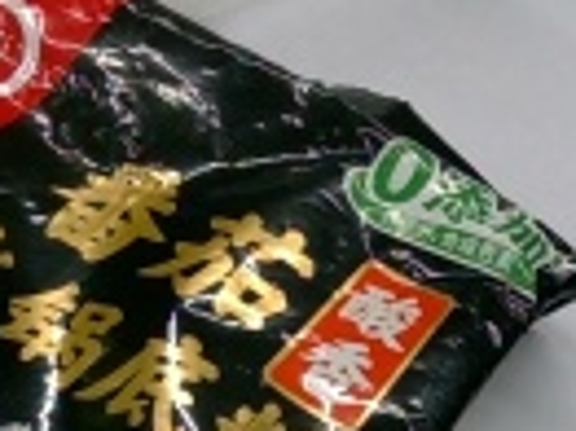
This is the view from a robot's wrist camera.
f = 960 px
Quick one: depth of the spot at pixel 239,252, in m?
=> 0.156 meters, roughly.
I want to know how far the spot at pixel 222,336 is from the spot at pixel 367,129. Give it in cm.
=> Straight line: 5.3 centimeters.
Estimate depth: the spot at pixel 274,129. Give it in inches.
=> Roughly 7.0 inches.
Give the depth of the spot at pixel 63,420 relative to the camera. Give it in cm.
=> The camera is 13.3 centimeters from the spot at pixel 63,420.
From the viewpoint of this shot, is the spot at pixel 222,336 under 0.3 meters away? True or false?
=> True.
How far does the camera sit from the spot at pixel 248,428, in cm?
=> Approximately 13.4 centimeters.
